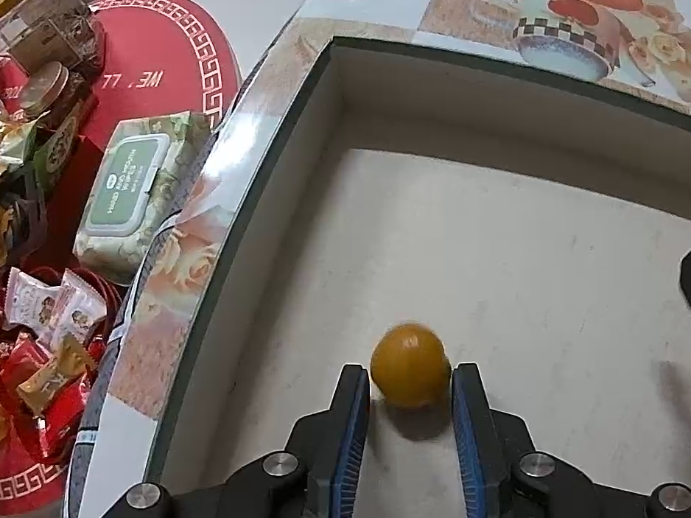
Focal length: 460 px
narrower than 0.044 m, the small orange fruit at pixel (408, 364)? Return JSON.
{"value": true}

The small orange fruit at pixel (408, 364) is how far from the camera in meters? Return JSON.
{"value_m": 0.114}

